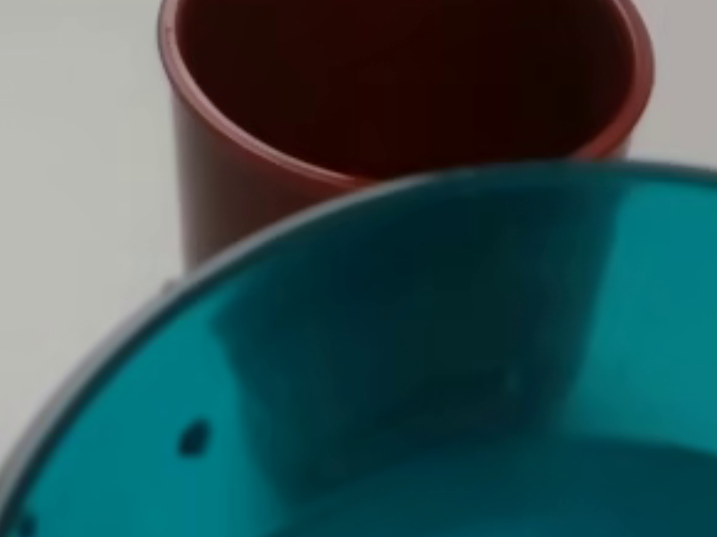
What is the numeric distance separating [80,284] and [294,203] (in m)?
0.11

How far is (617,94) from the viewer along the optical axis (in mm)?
262

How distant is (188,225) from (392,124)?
65 mm

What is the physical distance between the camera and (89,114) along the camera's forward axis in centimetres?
37.1

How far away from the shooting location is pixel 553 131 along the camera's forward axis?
29.2cm

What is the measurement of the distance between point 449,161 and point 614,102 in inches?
2.36

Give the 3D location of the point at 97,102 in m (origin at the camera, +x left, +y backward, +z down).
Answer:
(0.062, -0.373, -0.039)

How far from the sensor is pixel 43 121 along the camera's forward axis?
0.37 metres

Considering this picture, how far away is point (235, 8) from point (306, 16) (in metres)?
0.02

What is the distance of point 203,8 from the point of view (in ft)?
0.88

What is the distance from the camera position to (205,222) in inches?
10.11

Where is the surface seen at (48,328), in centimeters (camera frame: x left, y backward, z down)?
(6.5, -32.6, 1.3)

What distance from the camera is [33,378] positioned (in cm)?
31.7

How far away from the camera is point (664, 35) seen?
40.2 centimetres

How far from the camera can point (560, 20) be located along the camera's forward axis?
0.924 ft

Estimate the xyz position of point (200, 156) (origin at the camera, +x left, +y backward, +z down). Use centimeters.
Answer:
(2.5, -24.5, -1.8)
